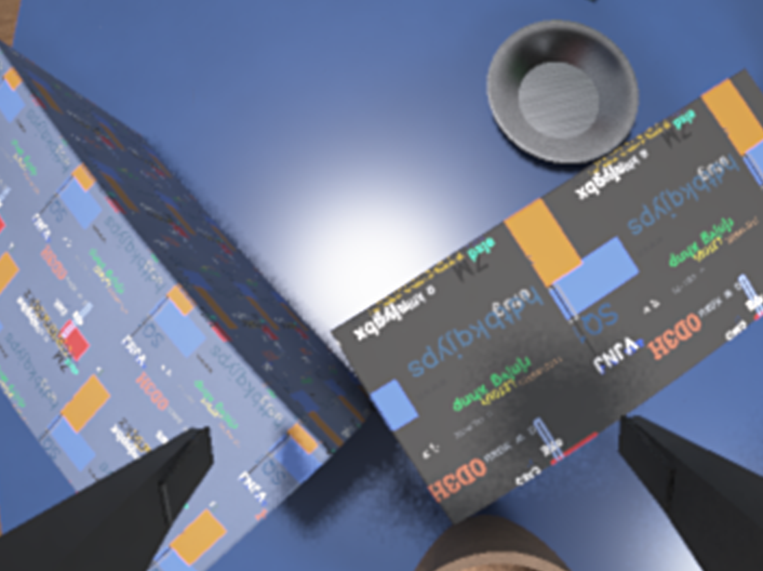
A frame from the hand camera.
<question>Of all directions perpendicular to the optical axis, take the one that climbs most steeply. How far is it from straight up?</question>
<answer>About 83°</answer>
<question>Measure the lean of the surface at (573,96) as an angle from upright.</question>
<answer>About 90°</answer>
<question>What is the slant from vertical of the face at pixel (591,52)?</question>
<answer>About 47°</answer>
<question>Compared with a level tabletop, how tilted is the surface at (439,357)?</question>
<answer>About 0°</answer>
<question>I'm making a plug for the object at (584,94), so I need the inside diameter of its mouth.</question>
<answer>About 3 inches</answer>
